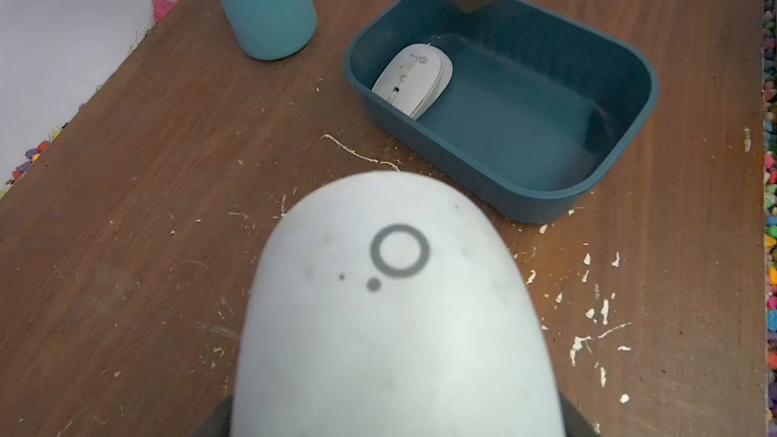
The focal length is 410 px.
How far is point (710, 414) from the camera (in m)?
0.257
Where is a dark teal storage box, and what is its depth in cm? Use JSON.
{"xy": [635, 86], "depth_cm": 33.5}
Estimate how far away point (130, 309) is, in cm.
36.0
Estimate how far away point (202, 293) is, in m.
0.355
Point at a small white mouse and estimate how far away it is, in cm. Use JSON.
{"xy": [414, 79], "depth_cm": 39.8}
